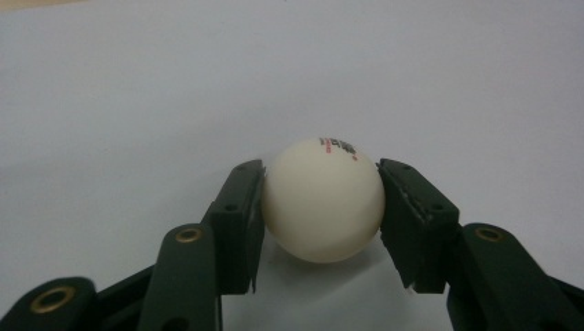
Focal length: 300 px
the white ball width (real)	3.3 centimeters
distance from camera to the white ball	7.2 centimeters
